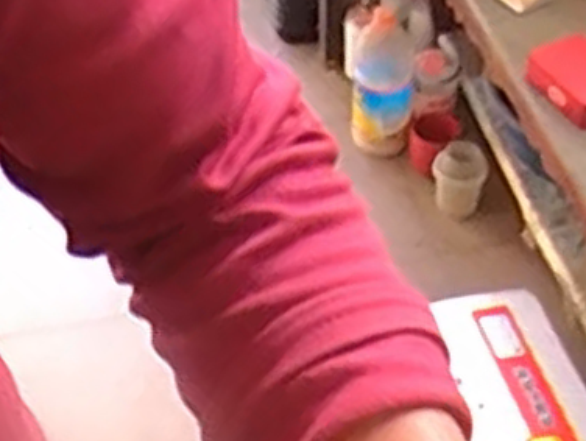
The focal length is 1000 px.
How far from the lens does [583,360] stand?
1422 millimetres

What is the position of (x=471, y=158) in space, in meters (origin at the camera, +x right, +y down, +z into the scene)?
(0.317, -0.110, 1.748)

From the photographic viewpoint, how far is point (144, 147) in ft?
1.09

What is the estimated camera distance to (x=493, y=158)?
1.72 metres

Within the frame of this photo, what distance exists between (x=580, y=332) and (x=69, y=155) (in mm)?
1214

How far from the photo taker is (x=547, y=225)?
1.58 metres

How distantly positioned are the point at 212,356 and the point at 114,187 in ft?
0.23

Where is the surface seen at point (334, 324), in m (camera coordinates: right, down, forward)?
(0.014, 0.034, 0.328)

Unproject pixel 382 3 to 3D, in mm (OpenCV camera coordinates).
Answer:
(172, -418, 1893)

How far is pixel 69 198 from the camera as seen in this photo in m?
0.36

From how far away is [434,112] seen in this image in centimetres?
183.5

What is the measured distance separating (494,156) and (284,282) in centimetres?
142.6

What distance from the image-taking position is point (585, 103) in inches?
49.63

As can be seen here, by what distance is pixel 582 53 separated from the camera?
4.467 feet

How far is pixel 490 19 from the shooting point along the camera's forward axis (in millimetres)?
1520

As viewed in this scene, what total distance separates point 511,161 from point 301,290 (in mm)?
1394

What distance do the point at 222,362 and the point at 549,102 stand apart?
1062mm
